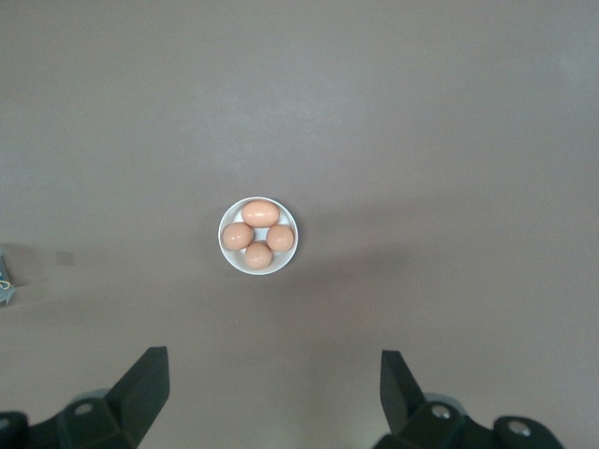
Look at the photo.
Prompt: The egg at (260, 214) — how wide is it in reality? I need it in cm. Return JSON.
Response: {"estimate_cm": 4.0}

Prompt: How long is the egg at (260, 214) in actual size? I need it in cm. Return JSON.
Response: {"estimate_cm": 5.6}

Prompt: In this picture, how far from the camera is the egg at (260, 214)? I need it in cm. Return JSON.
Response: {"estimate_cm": 54.2}

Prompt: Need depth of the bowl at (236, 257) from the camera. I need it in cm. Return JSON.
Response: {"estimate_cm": 55.7}

